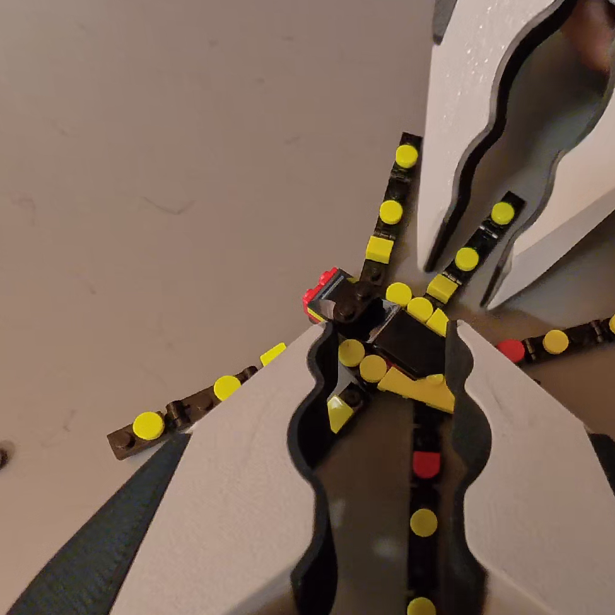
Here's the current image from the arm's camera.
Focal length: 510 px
Can you tell me whether the spot at (520, 204) or the lego spider near (399, 345) is closer to the camera? Answer in a sentence.
Answer:
The lego spider near (399, 345) sits closer.
Between the spot at (201, 410) and the spot at (385, 594), which is nearer the lens? Tell me briefly.
Answer:
Going with the spot at (385, 594).
From the camera's point of view, which is nearer: the spot at (467, 243) or the spot at (460, 127)? Answer in a sentence.
Answer:
That would be the spot at (460, 127).
When you look at this photo, can you tell me which of the two, the spot at (592, 352) or the spot at (461, 222), is positioned farther away from the camera that took it? Tell me briefly.
Answer:
Looks like the spot at (461, 222).
